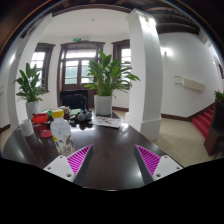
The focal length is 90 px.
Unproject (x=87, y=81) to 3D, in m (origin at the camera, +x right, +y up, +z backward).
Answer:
(-1.050, 1.281, -3.464)

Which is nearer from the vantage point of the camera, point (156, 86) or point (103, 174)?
point (103, 174)

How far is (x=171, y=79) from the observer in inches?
86.80

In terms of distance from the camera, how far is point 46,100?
2783mm

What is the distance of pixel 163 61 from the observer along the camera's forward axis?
2203mm

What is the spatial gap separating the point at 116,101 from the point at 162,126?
2114 millimetres

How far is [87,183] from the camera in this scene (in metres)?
0.16

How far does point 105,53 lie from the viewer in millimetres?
2989

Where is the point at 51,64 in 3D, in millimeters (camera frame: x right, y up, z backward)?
(-2447, 1900, -2456)

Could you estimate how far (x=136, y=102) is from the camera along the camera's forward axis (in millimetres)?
1410

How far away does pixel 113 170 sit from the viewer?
0.21 m

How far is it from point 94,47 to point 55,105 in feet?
9.86

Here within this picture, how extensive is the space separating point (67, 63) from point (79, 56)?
601 millimetres

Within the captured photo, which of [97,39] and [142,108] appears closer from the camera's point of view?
[142,108]

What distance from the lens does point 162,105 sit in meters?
2.61

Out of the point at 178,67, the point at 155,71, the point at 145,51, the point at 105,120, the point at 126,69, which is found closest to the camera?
the point at 105,120

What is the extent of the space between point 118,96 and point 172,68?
235.1 cm
